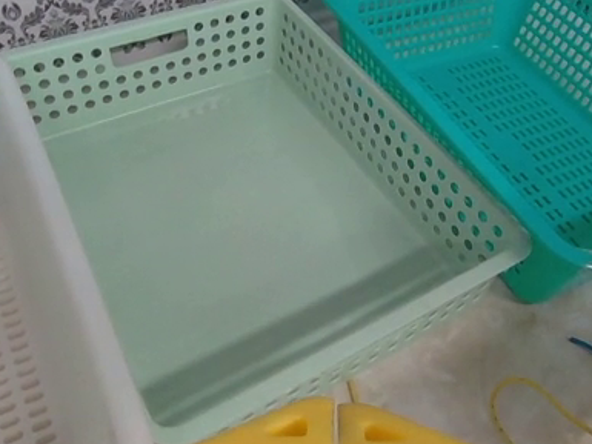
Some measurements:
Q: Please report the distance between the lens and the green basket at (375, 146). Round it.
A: The green basket at (375, 146) sits about 19 inches away.
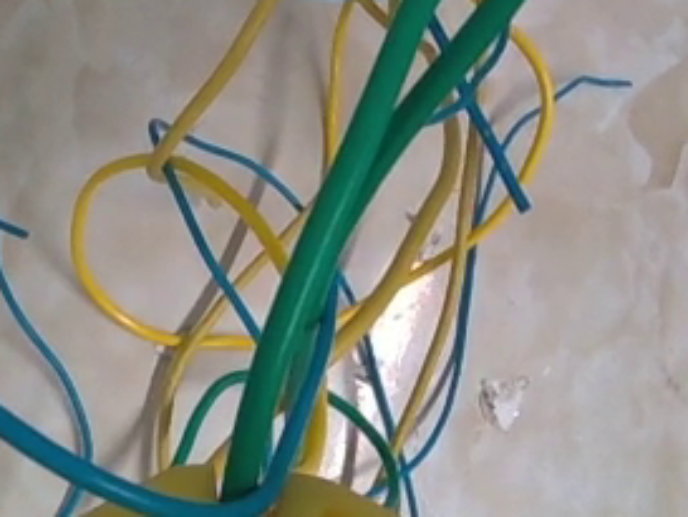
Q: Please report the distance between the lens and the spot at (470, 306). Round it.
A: The spot at (470, 306) sits about 11 inches away.
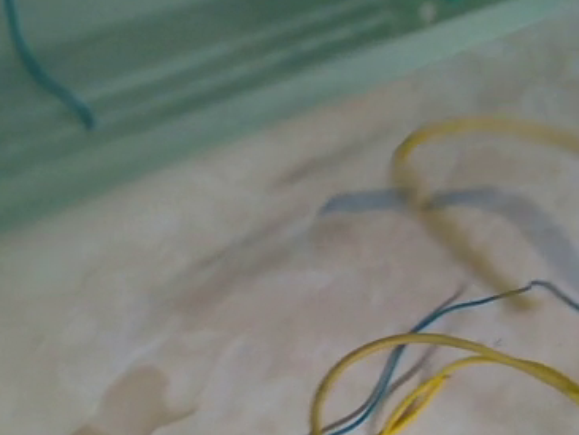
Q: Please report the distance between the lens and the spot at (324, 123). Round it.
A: The spot at (324, 123) sits about 11 inches away.
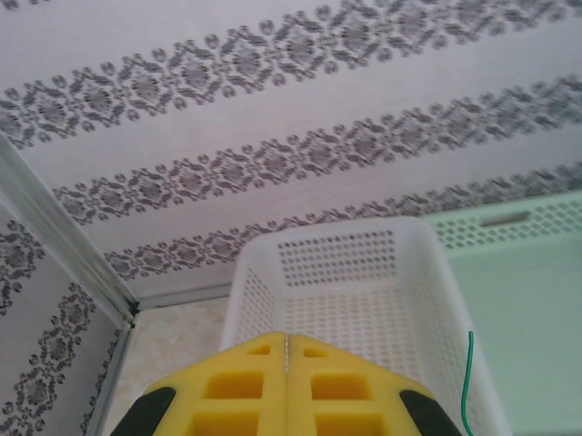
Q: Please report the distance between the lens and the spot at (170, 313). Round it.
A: The spot at (170, 313) sits about 23 inches away.
